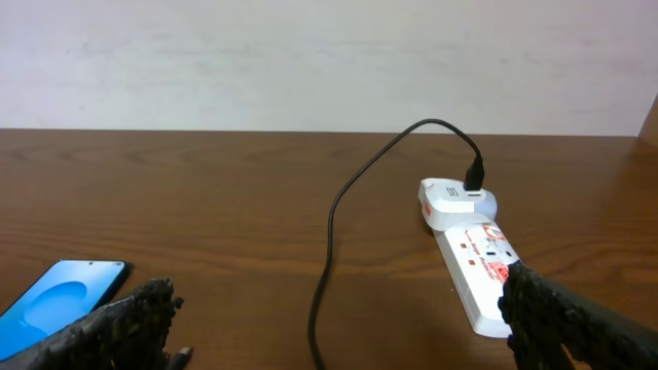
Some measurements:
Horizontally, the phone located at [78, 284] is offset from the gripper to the left.
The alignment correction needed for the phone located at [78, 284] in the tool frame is 221 millimeters left and 133 millimeters down.
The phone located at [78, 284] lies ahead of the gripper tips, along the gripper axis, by 157 millimeters.
